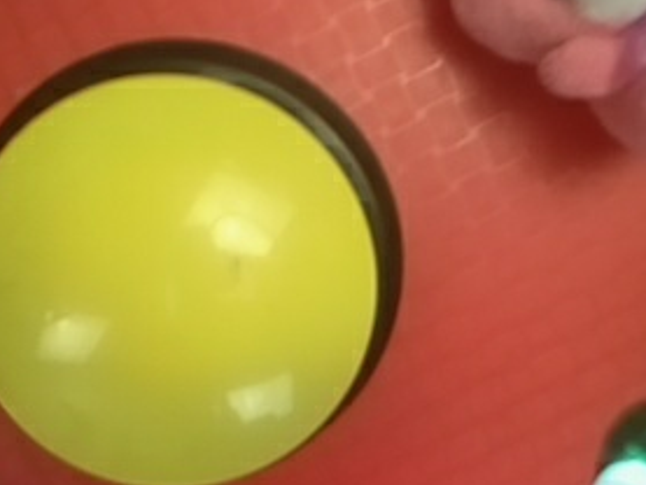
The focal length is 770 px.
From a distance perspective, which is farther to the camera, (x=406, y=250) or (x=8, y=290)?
(x=406, y=250)

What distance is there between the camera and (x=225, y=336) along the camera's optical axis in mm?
123

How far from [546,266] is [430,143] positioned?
36 mm

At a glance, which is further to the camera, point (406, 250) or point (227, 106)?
point (406, 250)

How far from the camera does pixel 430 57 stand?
156 mm

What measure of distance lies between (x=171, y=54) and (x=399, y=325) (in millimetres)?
71

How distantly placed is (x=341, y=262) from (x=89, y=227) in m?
0.040

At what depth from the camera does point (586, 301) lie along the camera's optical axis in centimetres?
16.4

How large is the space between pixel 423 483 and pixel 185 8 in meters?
0.111

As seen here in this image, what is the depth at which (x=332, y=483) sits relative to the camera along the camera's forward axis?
165 millimetres

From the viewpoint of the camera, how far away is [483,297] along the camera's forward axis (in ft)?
0.532

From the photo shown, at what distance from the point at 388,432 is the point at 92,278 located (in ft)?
0.246

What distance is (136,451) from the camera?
0.127m

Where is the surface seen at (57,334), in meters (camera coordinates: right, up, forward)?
(-0.043, -0.015, 0.123)

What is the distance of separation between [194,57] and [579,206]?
3.34 inches

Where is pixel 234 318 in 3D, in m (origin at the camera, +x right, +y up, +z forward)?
(-0.014, -0.012, 0.123)

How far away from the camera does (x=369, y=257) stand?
12.7cm

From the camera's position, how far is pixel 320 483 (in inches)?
6.48

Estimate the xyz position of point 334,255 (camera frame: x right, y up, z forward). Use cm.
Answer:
(0.2, -0.2, 12.5)

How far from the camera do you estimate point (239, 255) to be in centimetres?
12.2
